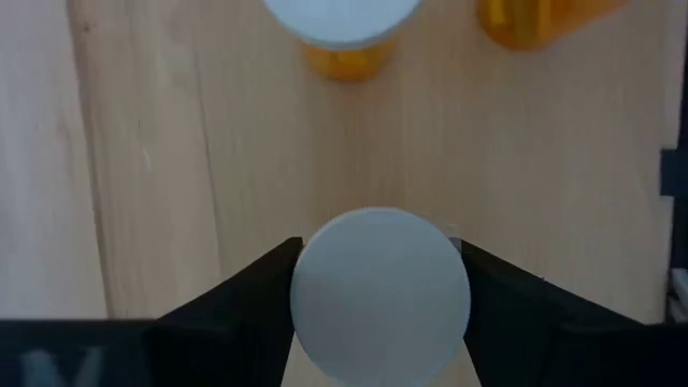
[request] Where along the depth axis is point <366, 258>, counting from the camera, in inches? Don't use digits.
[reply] three inches
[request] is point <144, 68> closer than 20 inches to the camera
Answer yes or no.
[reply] yes
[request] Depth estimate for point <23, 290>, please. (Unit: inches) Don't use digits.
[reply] eight inches
